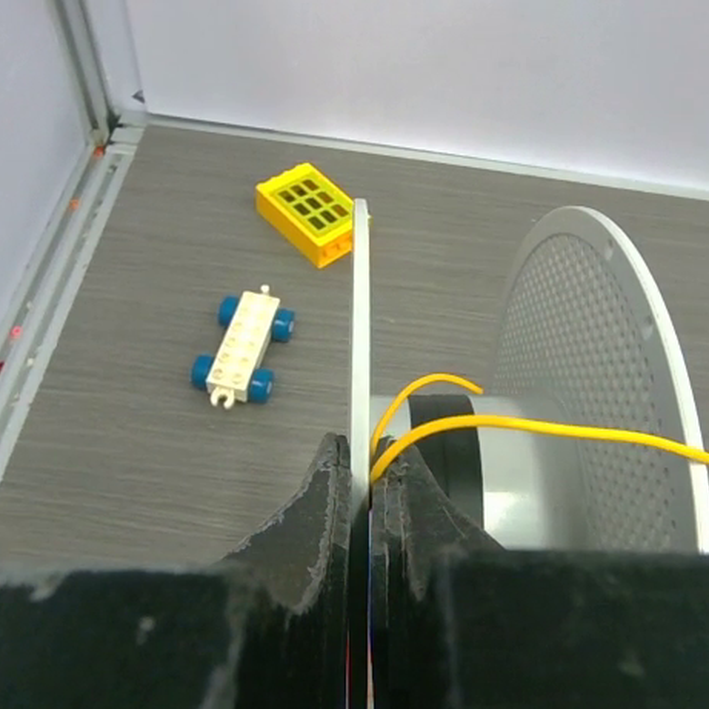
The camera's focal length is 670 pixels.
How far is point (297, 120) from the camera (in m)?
0.741
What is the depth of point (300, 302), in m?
0.609
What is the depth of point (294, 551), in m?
0.083
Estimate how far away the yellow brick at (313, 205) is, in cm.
67.0
